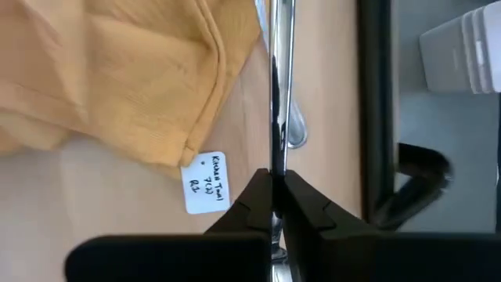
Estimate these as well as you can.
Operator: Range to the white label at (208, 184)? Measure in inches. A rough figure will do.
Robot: About 8 in
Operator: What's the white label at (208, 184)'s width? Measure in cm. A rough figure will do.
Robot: About 4 cm
